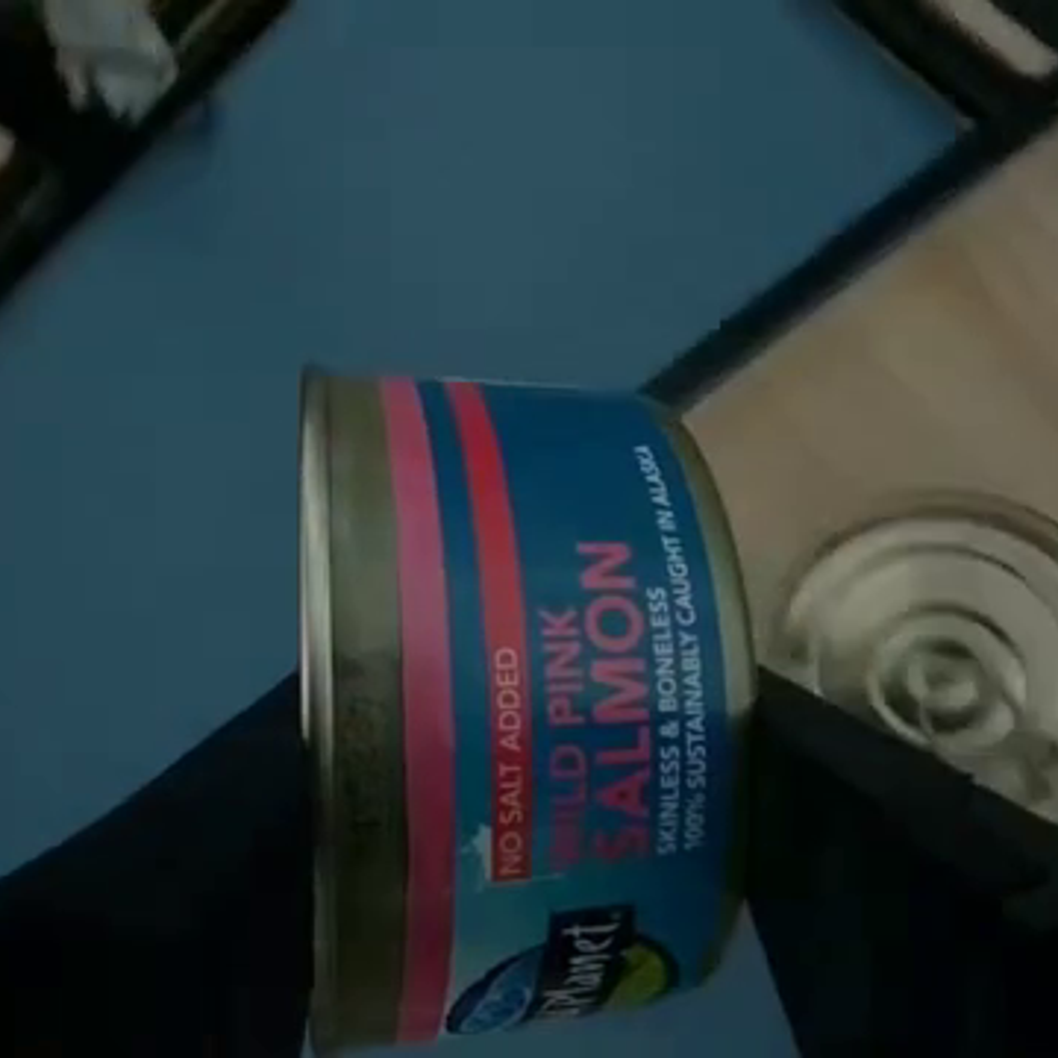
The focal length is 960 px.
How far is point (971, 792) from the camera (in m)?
0.073
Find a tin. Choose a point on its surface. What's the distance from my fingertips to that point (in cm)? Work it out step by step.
Where the fingertips would meet: pixel (539, 695), depth ≈ 10.9 cm
Tin: pixel (527, 627), depth ≈ 8.5 cm
Forward = object depth - fingertip depth = 8.5 - 10.9 = -2.4 cm
Right of the fingertips ≈ -0.3 cm
Down from the fingertips ≈ -1.0 cm
Straight-line distance = sqrt(forward^2 + right^2 + down^2) = sqrt((-2.4)^2 + (-0.3)^2 + (-1.0)^2) = 2.6 cm
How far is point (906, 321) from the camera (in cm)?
27.7
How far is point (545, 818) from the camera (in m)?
0.083
